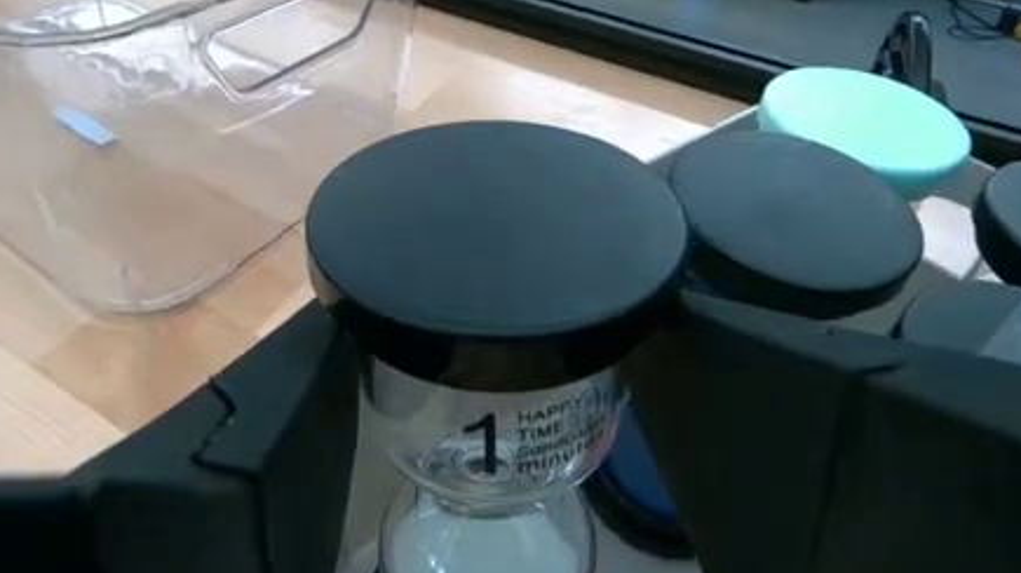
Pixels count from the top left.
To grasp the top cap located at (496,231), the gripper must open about 43 millimetres.
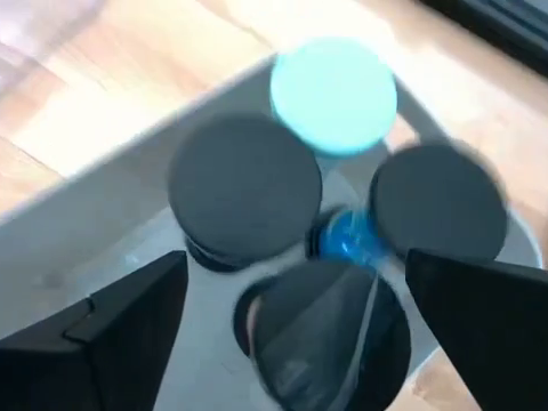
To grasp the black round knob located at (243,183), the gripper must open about 46 millimetres.
